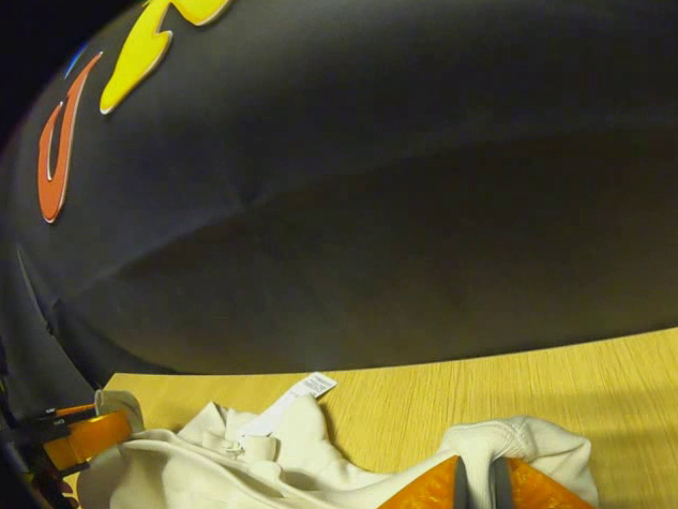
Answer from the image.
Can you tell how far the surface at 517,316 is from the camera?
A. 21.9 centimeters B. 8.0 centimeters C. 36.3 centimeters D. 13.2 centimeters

A

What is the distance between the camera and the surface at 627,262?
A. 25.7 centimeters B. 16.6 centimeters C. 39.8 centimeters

B

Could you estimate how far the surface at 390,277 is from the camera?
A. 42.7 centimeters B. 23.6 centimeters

B

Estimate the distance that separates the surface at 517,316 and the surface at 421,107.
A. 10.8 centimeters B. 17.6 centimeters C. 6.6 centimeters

B

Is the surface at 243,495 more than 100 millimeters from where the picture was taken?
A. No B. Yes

B

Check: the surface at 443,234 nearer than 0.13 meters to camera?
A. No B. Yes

A

